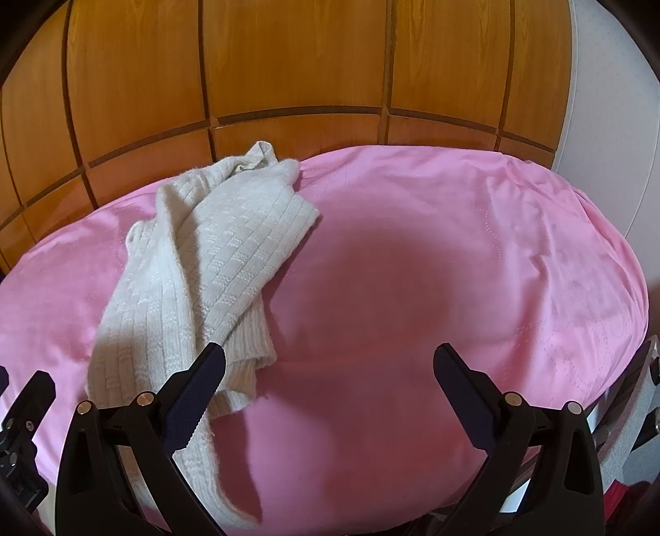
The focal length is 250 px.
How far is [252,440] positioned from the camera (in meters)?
0.157

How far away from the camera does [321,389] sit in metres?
0.188

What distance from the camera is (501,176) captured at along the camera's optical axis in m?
0.483

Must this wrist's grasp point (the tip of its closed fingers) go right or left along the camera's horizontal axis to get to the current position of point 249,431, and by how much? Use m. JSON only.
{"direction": "left", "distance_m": 0.062}

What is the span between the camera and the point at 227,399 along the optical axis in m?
0.162

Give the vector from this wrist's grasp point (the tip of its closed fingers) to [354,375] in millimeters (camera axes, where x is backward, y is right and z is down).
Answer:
(-68, 19, 43)

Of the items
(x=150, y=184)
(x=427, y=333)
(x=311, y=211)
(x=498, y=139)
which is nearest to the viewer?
(x=427, y=333)

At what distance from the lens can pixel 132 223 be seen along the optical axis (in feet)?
1.172

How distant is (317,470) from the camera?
0.475 ft

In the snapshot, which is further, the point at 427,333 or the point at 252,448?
the point at 427,333

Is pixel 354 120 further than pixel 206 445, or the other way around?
pixel 354 120

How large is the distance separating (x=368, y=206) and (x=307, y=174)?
0.164 metres

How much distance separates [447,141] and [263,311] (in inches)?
23.23

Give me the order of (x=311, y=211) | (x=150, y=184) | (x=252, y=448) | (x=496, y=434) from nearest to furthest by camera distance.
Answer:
(x=496, y=434) → (x=252, y=448) → (x=311, y=211) → (x=150, y=184)

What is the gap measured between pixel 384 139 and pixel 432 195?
0.193 metres

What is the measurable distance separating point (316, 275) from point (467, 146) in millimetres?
570

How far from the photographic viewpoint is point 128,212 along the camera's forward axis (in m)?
0.380

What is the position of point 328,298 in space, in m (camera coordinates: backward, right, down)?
(-0.253, -0.002, 0.021)

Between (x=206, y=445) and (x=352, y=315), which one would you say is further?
(x=352, y=315)

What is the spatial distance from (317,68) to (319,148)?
7.04 inches

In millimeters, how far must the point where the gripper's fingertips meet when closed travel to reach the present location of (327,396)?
79

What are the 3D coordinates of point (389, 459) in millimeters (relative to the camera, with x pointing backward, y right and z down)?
(-150, 44, 134)

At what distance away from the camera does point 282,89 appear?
39.0 cm

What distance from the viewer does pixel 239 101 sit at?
388mm

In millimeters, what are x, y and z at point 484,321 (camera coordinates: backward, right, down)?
(-237, 166, 48)

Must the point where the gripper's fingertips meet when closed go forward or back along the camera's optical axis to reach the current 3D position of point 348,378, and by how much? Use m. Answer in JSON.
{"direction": "forward", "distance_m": 0.066}

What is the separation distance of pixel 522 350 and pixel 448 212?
0.840 feet
